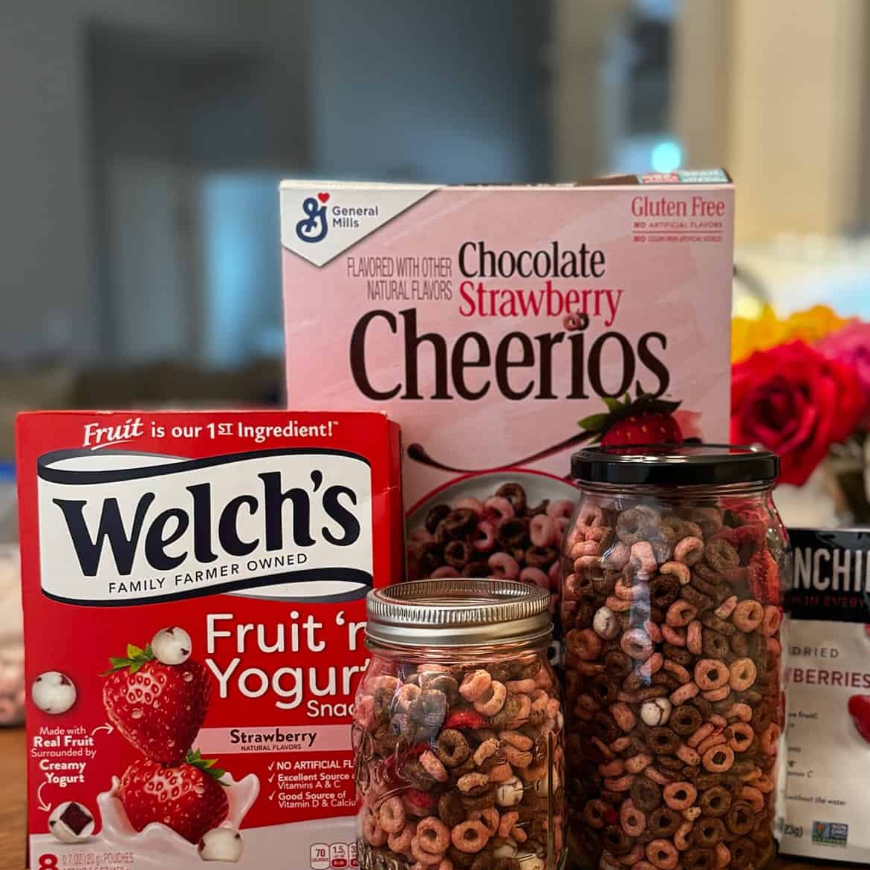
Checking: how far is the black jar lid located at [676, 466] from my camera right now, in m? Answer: ~0.780 m
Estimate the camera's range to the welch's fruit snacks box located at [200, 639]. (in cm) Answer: ~83.2 cm
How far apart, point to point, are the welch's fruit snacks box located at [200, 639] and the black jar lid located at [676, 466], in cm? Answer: ~21.1 cm
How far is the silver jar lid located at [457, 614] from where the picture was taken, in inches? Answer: ~29.7 in
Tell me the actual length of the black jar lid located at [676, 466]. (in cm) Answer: ~8.2 cm
